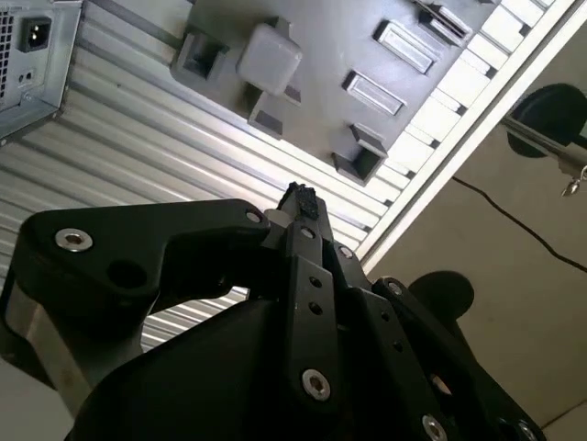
(1) How much distance separates the camera from the point at [520, 168]? Give it in cm.
Solution: The z-distance from the camera to the point at [520, 168] is 123.6 cm.
(2) What's the distance between the point at [520, 168] and the point at [509, 221]? Give it in cm.
Solution: A string stretched from the point at [520, 168] to the point at [509, 221] would measure 22.4 cm.
(3) What's the camera's distance to the point at [509, 221]? Give it in cm.
Solution: In camera coordinates, the point at [509, 221] has a depth of 136.0 cm.
(4) Of the point at [223, 377] and the point at [455, 144], which is a longer way from the camera?
Solution: In terms of distance to the camera, between the point at [223, 377] and the point at [455, 144] the larger belongs to the point at [455, 144].
(5) What's the distance between the point at [145, 37] and the point at [455, 144]? Give it in cm.
Solution: Taking depth into account, the point at [145, 37] and the point at [455, 144] are 31.5 cm apart.
(6) I need the actual distance from the point at [312, 228] to the point at [384, 322], not the on-screen one. Give it in cm.
Solution: The estimated distance from the point at [384, 322] to the point at [312, 228] is 4.5 cm.
